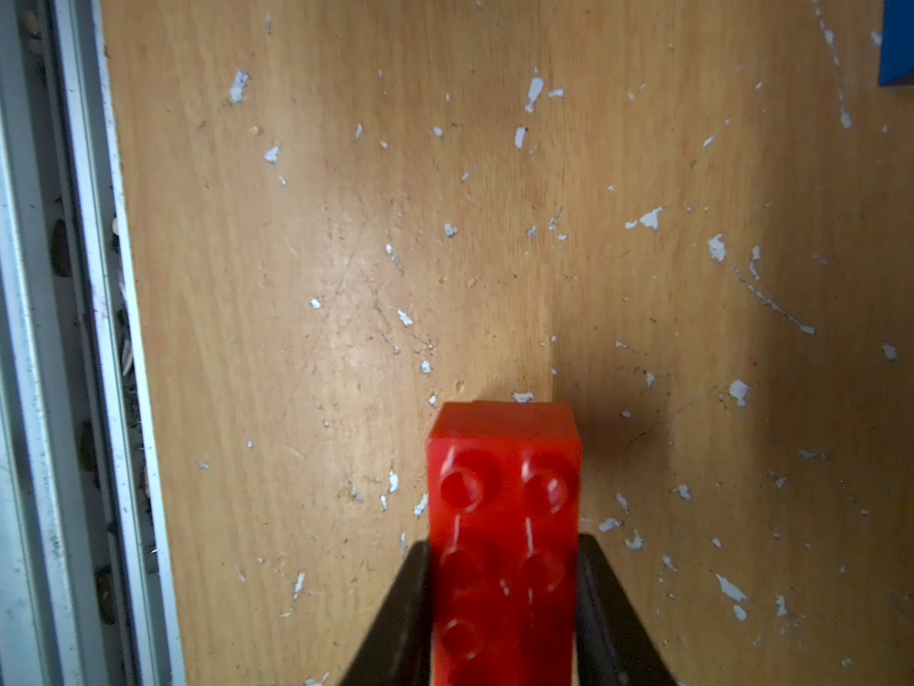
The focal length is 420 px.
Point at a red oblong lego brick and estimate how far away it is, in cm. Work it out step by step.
Location: (504, 452)
Edges: (432, 551), (576, 551)
Size in pixels = 576 - 432 = 144 px
Physical size ≈ 2.8 cm
Distance from the camera = focal length * physical size / size in pixels = 420 * 2.8 / 144 = 8.2 cm
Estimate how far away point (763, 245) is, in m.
0.15
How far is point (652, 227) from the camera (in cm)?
15.0
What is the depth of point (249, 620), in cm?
18.0
